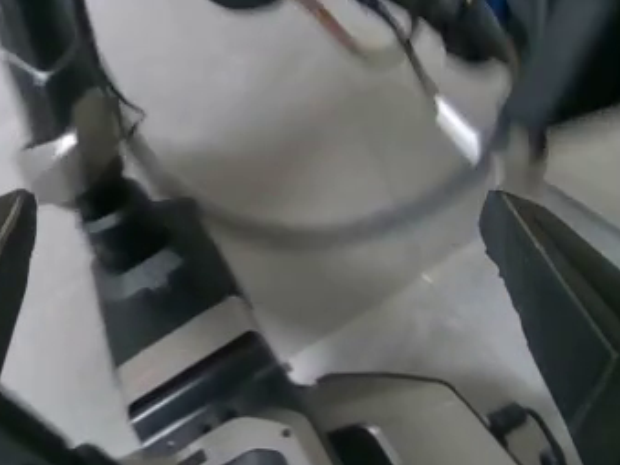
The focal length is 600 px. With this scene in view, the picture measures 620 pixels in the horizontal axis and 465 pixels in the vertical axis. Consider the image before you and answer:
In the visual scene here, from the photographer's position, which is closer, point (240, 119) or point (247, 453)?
point (247, 453)

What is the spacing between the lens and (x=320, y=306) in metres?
1.088

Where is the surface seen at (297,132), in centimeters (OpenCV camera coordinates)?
(-2.1, -14.8, 89.4)

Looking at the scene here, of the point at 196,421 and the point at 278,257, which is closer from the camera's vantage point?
the point at 196,421

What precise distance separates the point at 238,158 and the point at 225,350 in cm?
39.0

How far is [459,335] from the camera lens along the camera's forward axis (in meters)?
0.982

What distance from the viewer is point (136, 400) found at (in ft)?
1.831

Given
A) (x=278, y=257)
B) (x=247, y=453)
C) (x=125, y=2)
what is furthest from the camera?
(x=278, y=257)

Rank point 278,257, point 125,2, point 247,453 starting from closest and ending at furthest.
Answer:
1. point 247,453
2. point 125,2
3. point 278,257

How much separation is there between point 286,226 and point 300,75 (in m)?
0.245

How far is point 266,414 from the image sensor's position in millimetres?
524

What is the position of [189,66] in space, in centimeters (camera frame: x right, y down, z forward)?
(-16.0, -22.0, 77.7)

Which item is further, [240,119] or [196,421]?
[240,119]

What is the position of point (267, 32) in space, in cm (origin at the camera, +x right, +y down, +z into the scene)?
(-5.7, -26.7, 79.3)

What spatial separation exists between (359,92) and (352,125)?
51mm

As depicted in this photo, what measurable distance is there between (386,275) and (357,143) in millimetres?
266

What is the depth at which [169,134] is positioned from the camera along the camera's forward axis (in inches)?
32.31

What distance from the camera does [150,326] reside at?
606 millimetres

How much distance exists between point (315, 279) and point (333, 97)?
1.052 feet

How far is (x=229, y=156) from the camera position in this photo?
2.864 feet

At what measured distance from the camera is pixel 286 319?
1.077 meters

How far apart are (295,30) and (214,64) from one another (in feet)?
0.387

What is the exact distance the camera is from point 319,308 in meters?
1.089
